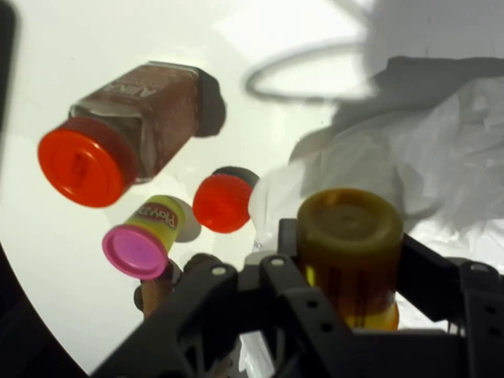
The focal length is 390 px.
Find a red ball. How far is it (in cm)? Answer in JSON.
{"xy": [221, 203], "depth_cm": 26.6}
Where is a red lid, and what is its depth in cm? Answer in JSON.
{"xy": [85, 162], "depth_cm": 17.6}
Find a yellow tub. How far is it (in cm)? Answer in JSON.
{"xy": [352, 220], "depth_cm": 15.2}
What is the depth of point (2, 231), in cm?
40.5
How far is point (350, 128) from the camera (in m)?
0.253
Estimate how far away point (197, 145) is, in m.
0.290
